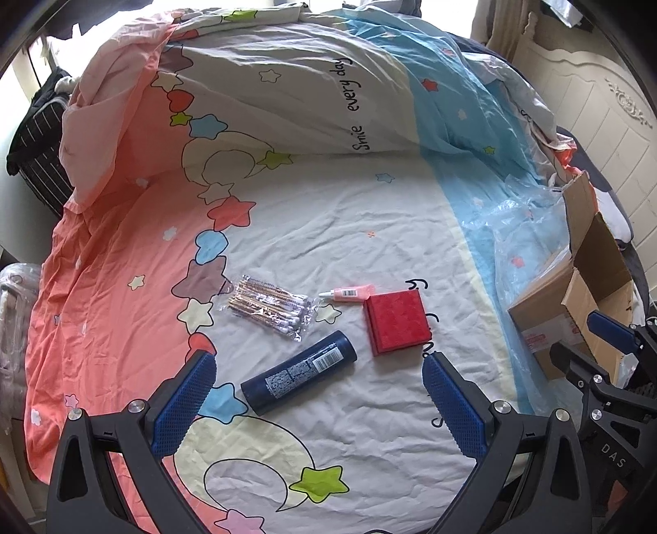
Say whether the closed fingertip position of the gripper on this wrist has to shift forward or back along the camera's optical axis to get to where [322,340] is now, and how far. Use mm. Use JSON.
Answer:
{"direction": "forward", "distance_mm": 158}

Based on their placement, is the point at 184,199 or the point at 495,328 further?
the point at 184,199

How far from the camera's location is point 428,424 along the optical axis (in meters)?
0.262

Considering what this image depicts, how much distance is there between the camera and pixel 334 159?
1.495ft

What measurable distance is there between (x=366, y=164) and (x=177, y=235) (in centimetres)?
37.4

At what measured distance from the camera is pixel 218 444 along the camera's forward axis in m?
0.250

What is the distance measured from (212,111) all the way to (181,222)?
20.6 centimetres

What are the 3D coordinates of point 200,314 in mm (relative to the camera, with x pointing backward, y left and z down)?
(-322, 164, 45)

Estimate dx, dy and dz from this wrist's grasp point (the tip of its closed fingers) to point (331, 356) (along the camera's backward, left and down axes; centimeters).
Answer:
(-14.2, -1.5, 4.9)

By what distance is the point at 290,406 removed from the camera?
0.272 m

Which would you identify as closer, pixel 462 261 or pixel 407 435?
pixel 407 435

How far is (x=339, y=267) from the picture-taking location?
35.5cm

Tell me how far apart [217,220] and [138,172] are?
0.743ft

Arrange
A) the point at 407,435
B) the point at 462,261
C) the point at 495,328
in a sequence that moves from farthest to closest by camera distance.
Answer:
the point at 462,261 > the point at 495,328 > the point at 407,435

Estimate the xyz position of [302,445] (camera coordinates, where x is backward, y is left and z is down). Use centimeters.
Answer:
(-25.4, 2.0, 19.5)

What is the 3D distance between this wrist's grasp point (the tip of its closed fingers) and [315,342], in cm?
18.2

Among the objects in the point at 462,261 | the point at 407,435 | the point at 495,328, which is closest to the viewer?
the point at 407,435

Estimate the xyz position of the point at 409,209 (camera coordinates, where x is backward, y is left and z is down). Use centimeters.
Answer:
(-40.5, -15.6, -12.4)

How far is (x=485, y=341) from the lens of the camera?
0.304 m

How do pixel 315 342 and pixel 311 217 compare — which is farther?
pixel 311 217

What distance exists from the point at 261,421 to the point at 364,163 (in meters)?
0.467

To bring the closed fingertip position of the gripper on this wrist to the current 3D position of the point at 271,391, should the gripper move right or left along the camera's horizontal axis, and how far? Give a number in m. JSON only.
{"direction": "left", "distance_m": 0.052}

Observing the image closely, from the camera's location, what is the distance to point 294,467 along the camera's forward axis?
0.792 ft

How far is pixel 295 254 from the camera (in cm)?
36.3

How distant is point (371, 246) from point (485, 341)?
0.226 metres

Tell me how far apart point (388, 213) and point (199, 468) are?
47.3 centimetres

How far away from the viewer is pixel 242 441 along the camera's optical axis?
0.255 meters
